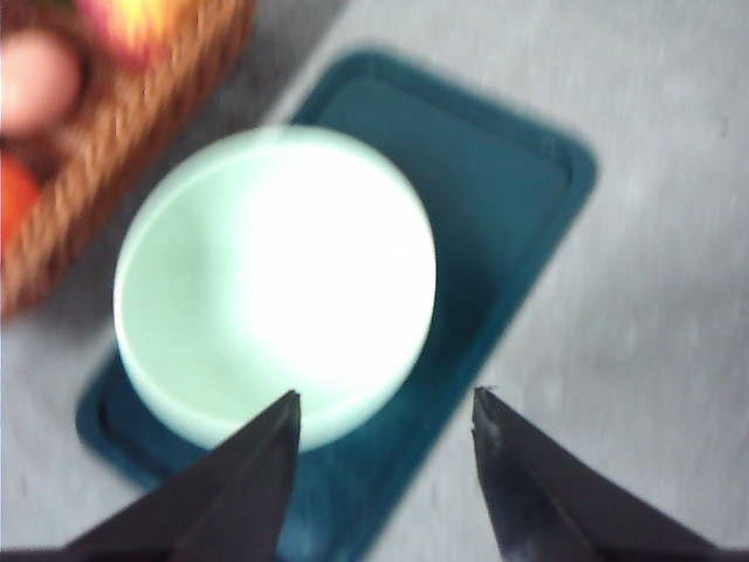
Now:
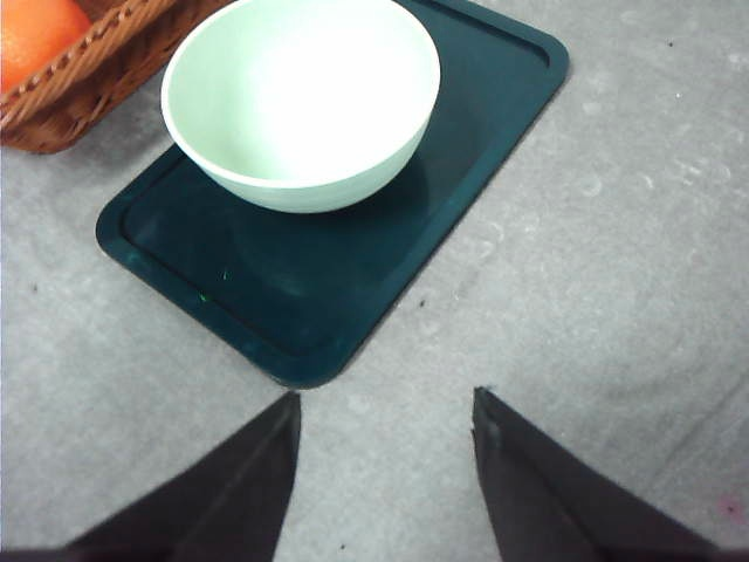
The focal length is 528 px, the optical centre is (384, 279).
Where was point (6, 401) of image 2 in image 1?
out of view
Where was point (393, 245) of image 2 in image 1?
[398, 429]
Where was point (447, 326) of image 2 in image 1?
[462, 531]
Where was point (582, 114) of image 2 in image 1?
[613, 236]
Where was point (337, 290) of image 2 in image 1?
[339, 491]
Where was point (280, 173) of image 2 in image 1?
[267, 345]
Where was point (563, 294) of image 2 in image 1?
hidden
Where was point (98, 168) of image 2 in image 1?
[72, 332]
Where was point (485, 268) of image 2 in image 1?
hidden
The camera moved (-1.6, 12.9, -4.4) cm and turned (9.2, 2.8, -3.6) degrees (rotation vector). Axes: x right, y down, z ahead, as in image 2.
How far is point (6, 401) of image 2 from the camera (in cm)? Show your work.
Same point in image 1: out of view, so can't triangulate
Estimated depth ≈ 25.6 cm
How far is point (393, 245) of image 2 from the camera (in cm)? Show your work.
Same point in image 1: (398, 429)
Lens distortion: small
Corrected for the turn = (398, 429) rotated by (-9.2, -2.8, 3.6) degrees = (359, 526)
Shift in y = 526 - 245 = 281 px
Pixels from centre = 526 - 279 = 247 px
Depth = (focal length × move down - pixels from centre × move ahead) / shift = (528 × 12.9 - 247 × (-4.4)) / 281 = (6811.2 - (-1086.8)) / 281 = 7898 / 281 = 28.1 cm
